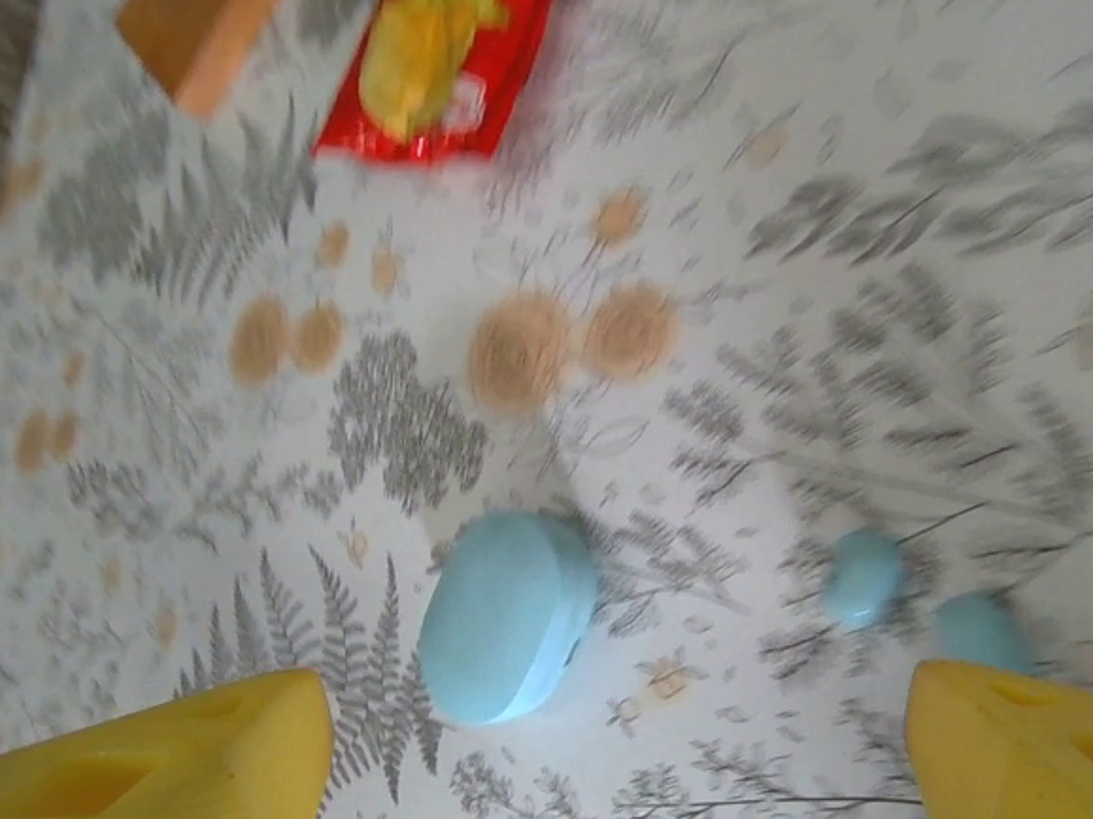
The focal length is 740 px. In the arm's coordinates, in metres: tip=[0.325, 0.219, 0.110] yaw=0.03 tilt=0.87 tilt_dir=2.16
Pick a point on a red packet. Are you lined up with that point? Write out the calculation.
Red packet: at (442, 65)
Where the gripper would land if lowered vertically: (835, 663)
Gap right in the picture ≈ -0.114 m
Gap up in the picture ≈ 0.206 m
Picture right, in the arm's axes = (cos(yaw), sin(yaw)) = (cos(0.03), sin(0.03)) = (1.000, 0.030)
Picture up, in the arm's axes = (-sin(yaw), cos(yaw)) = (-0.030, 1.000)
Move = gap right * picture right + gap up * picture up = -0.114 * (1.000, 0.030) + 0.206 * (-0.030, 1.000) = (-0.120, 0.203) m
Goal = tip + move = (0.325, 0.219) + (-0.120, 0.203) = (0.205, 0.422) m
Length of the move = sqrt((-0.120)^2 + 0.203^2) = 0.236 m
Lined up (within 0.02 m)? 0.236 >= 0.02, so no
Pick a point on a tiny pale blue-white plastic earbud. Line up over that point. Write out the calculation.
Tiny pale blue-white plastic earbud: at (865, 570)
Where the gripper would land if lowered vertically: (835, 663)
Gap right in the picture ≈ 0.012 m
Gap up in the picture ≈ 0.020 m
Picture right, in the arm's axes = (cos(yaw), sin(yaw)) = (cos(0.03), sin(0.03)) = (1.000, 0.030)
Picture up, in the arm's axes = (-sin(yaw), cos(yaw)) = (-0.030, 1.000)
Move = gap right * picture right + gap up * picture up = 0.012 * (1.000, 0.030) + 0.020 * (-0.030, 1.000) = (0.011, 0.020) m
Goal = tip + move = (0.325, 0.219) + (0.011, 0.020) = (0.336, 0.239) m
Length of the move = sqrt(0.011^2 + 0.020^2) = 0.023 m
Lined up to begin with (within 0.02 m)? 0.023 >= 0.02, so no
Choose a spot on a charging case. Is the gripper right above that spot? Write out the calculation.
Charging case: at (510, 612)
Where the gripper would land if lowered vertically: (835, 663)
Gap right in the picture ≈ -0.076 m
Gap up in the picture ≈ 0.013 m
Picture right, in the arm's axes = (cos(yaw), sin(yaw)) = (cos(0.03), sin(0.03)) = (1.000, 0.030)
Picture up, in the arm's axes = (-sin(yaw), cos(yaw)) = (-0.030, 1.000)
Move = gap right * picture right + gap up * picture up = -0.076 * (1.000, 0.030) + 0.013 * (-0.030, 1.000) = (-0.076, 0.011) m
Goal = tip + move = (0.325, 0.219) + (-0.076, 0.011) = (0.249, 0.230) m
Length of the move = sqrt((-0.076)^2 + 0.011^2) = 0.077 m
Lined up (within 0.02 m)? 0.077 >= 0.02, so no
